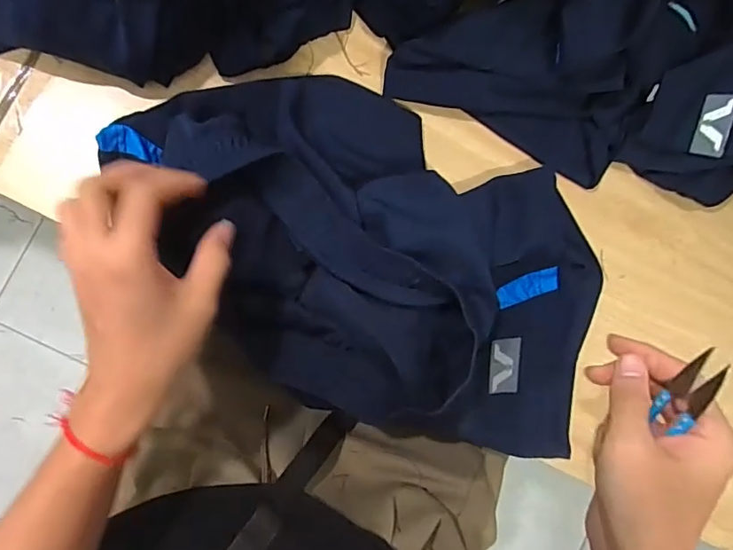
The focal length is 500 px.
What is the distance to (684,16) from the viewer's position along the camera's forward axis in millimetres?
471

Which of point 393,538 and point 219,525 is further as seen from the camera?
point 393,538

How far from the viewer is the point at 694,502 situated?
31.9cm

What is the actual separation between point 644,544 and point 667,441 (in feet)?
0.212

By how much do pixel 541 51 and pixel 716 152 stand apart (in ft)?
0.614

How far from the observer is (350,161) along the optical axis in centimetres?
47.3

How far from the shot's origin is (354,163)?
472mm

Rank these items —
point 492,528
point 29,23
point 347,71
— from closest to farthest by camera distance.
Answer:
1. point 29,23
2. point 347,71
3. point 492,528

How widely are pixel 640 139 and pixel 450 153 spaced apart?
0.184 meters

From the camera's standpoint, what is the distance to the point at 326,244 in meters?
0.435

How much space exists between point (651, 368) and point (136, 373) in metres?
0.342

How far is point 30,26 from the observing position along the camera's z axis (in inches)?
15.09

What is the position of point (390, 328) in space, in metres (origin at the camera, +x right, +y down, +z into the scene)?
(0.020, 0.048, 0.447)

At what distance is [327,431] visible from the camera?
474 millimetres

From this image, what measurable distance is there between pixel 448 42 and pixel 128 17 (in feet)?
0.918

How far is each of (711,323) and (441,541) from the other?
36.2cm

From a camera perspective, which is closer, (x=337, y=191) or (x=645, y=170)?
(x=337, y=191)

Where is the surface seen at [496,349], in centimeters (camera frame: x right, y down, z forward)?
(12.5, 7.3, 49.6)

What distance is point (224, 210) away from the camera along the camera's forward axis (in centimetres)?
40.4

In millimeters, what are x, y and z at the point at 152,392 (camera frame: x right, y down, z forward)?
(-133, 73, 301)

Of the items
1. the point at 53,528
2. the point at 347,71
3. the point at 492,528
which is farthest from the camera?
the point at 492,528

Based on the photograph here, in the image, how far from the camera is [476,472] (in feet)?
1.766

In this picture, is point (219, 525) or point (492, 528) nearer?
point (219, 525)
